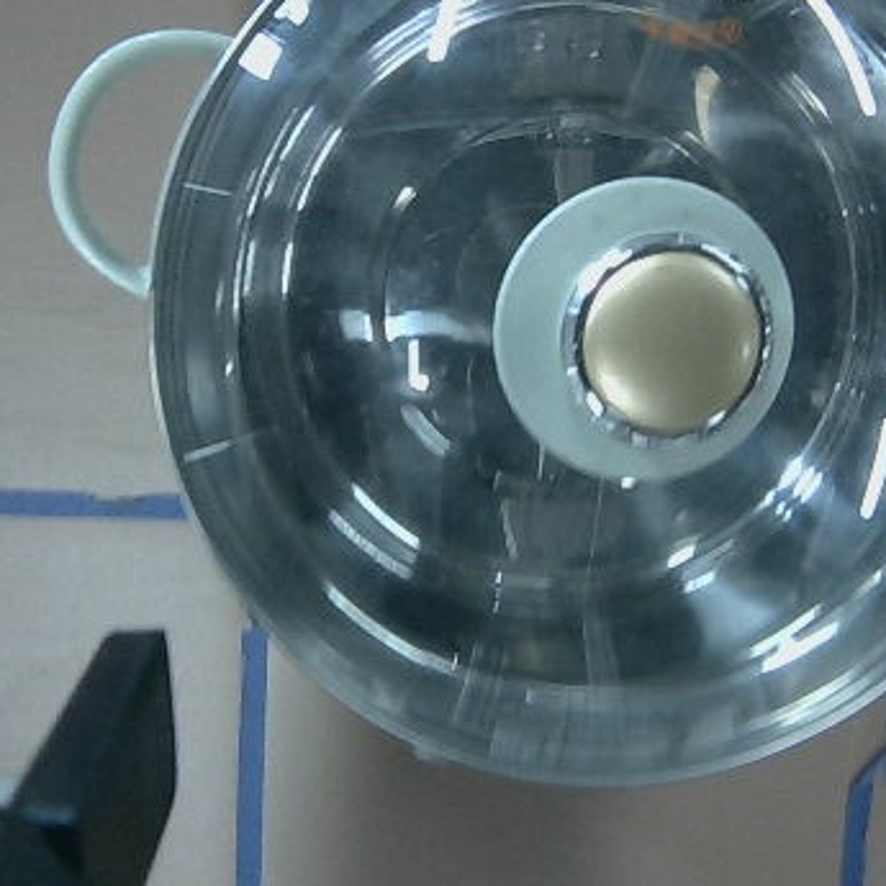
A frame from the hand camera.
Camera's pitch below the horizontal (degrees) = 79°
